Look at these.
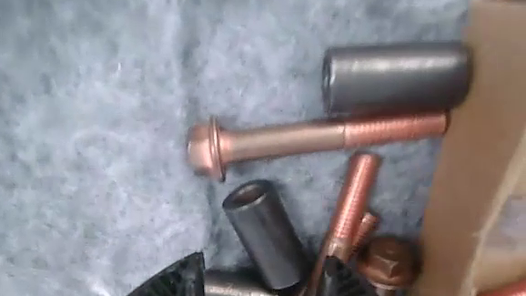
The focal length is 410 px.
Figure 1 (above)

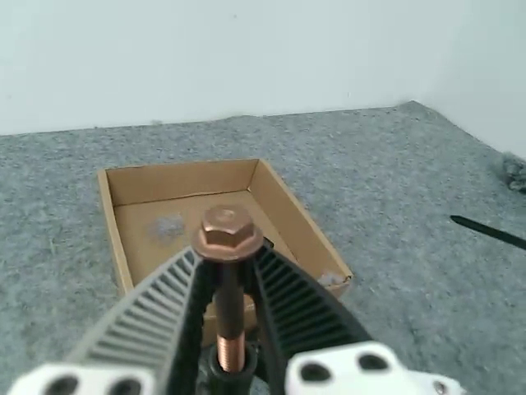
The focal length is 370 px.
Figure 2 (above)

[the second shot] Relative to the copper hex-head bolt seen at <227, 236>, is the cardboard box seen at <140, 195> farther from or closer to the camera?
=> Farther.
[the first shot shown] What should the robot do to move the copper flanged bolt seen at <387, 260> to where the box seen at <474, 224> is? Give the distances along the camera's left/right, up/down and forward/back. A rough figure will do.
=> 1 centimetre right, 1 centimetre up and 3 centimetres back.
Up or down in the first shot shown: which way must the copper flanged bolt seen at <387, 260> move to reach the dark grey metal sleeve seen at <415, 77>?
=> Up.
